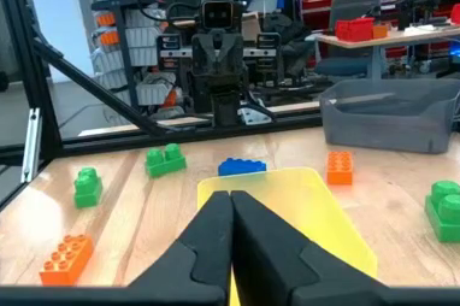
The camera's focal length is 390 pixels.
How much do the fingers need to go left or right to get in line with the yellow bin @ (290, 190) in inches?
Close to 3.9 in to the right.

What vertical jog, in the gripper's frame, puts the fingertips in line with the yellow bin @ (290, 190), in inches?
The gripper's vertical error to the yellow bin @ (290, 190), expressed in its own frame, is 5.7 in down.

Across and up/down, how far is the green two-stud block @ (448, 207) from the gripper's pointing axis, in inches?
Go 9.2 in to the right and 5.2 in down.

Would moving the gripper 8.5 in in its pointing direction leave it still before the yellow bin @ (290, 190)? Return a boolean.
true

